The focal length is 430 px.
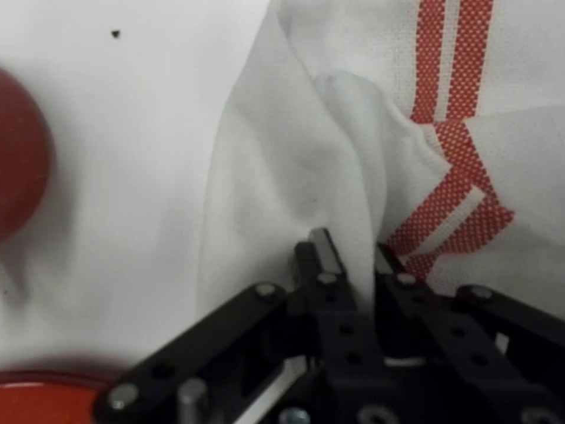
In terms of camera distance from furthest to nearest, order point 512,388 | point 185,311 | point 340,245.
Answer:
point 185,311 > point 340,245 > point 512,388

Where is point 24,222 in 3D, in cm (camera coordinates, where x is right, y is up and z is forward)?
(-11.1, -0.5, 18.0)

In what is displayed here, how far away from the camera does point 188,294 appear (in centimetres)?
19.2

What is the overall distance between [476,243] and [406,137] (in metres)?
0.051

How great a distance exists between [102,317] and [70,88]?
0.102 metres

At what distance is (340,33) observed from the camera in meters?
0.161

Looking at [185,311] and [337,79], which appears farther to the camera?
[185,311]

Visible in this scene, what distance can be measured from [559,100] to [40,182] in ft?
0.668

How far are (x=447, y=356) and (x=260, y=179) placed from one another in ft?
0.298

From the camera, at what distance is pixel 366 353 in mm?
92

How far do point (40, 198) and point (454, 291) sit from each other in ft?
0.583

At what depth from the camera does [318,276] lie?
5.25 inches

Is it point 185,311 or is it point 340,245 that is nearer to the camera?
point 340,245

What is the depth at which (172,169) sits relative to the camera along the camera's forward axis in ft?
0.589

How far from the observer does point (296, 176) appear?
6.29 inches

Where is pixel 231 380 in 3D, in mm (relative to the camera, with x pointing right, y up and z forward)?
(-12, -39, 99)

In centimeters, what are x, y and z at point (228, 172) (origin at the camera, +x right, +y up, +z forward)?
(-2.0, 1.5, 16.2)

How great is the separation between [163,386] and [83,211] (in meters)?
0.124

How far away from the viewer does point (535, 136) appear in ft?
0.535

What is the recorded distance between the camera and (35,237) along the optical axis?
189 millimetres

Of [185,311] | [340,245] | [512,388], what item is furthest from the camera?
[185,311]

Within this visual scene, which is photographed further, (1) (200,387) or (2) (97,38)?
(2) (97,38)

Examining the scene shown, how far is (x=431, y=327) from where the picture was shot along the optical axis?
0.103 meters
